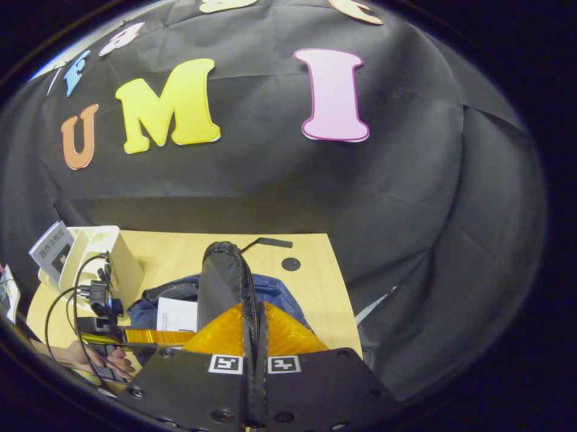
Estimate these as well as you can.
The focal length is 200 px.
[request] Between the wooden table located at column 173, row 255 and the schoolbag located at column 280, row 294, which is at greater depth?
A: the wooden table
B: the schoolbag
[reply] A
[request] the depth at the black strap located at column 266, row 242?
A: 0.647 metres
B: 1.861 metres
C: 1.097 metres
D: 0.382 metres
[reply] A
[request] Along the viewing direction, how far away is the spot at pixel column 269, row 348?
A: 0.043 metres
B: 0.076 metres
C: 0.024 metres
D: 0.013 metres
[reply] B
